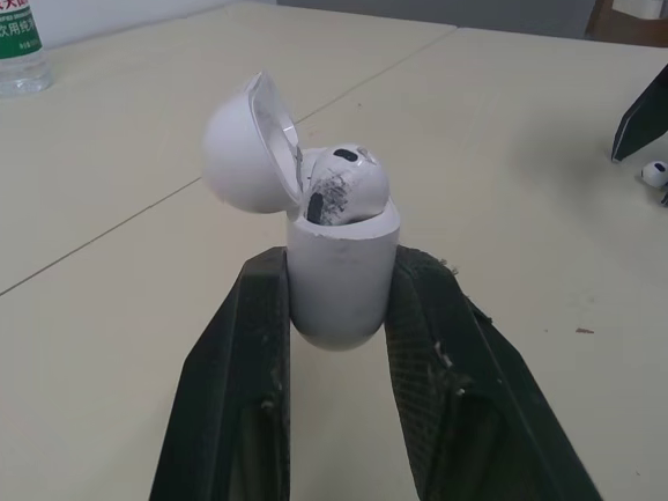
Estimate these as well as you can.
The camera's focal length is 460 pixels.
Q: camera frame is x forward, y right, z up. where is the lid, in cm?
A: (7.0, -0.8, 1.3)
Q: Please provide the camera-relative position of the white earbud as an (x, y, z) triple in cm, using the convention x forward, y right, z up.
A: (28.1, 22.0, 3.2)
